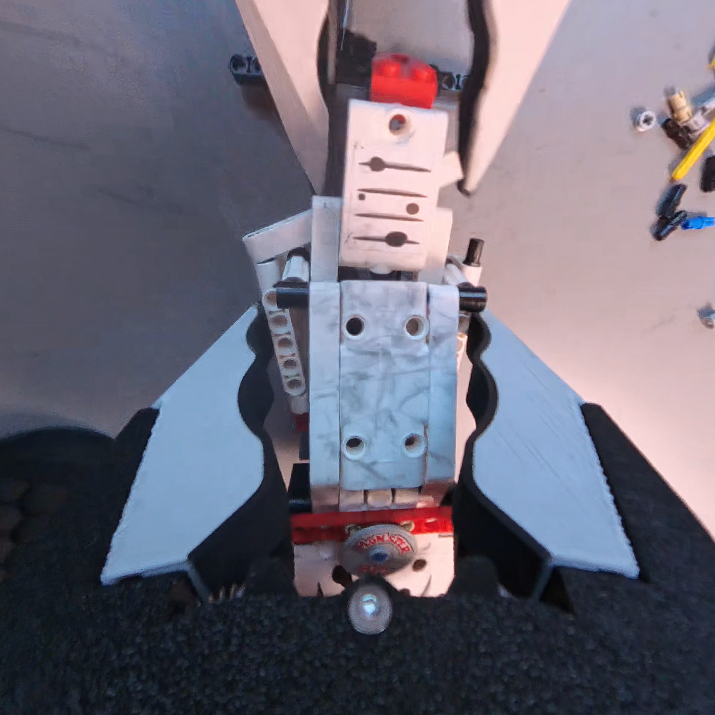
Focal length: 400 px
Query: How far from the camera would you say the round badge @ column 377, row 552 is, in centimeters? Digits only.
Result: 11.9
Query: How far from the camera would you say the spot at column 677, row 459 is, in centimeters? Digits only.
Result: 21.3
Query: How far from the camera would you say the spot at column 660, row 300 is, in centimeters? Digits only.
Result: 19.2
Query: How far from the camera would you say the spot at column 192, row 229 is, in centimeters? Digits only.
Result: 17.5
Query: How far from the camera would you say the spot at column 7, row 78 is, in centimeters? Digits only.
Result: 15.8
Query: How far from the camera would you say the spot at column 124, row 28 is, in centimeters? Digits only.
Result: 15.6
